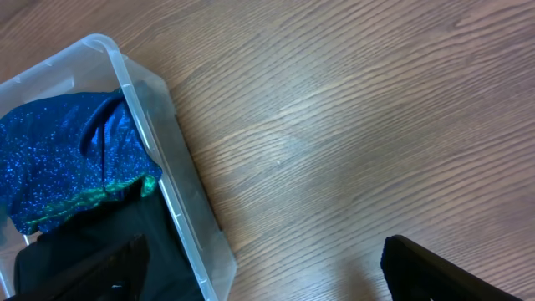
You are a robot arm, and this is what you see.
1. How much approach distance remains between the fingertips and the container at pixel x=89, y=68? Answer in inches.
11.8 in or so.
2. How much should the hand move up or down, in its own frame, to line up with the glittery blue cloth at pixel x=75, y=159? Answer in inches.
It's 3.1 in down in the gripper's frame.
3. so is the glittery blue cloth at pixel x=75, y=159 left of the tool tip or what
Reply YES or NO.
YES
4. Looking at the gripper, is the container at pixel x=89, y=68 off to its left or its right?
I'm going with left.
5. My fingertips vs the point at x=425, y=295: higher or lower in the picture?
The fingertips are higher in the picture.
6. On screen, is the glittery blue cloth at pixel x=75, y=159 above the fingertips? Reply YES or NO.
YES.
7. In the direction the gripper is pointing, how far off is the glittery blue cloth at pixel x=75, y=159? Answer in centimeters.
Estimated 22.6 cm.
